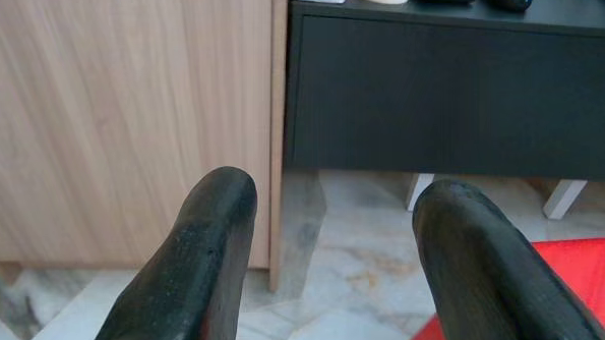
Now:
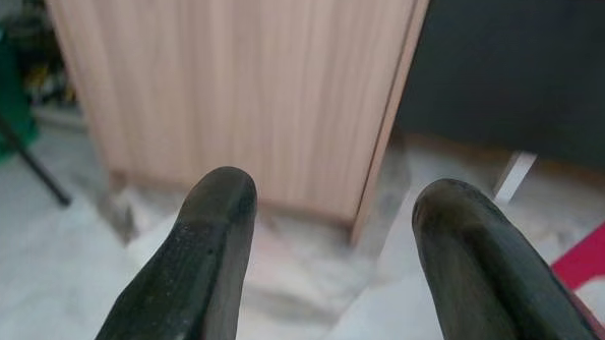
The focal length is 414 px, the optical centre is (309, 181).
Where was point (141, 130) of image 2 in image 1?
[20, 220]
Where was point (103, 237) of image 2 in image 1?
out of view
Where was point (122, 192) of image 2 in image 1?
[17, 281]
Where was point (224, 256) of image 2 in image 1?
on the gripper
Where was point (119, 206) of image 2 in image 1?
[15, 297]
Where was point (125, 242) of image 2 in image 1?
[25, 338]
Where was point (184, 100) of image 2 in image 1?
[59, 186]
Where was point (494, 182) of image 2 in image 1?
[406, 191]
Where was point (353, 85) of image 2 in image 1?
[233, 150]
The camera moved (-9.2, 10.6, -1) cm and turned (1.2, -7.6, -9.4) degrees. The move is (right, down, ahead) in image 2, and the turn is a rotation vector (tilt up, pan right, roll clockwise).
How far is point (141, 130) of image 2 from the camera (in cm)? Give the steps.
Match in image 1: (20, 220)
Lens distortion: small
Without the rotation = (20, 220) rotated by (-1.2, 7.6, 9.4) degrees = (92, 186)
Parallax in y = 186 - 130 = 56 px
Pixels from centre = 186 - 181 = 5 px
Depth = (focal length * move down - pixels from centre * move ahead) / parallax = (414 * 10.6 - 5 * (-1)) / 56 = (4388.4 - (-5)) / 56 = 4393.4 / 56 = 78.5 cm
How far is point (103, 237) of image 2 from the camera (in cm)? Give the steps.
Match in image 1: out of view, so can't triangulate
Estimated depth ~ 84.8 cm
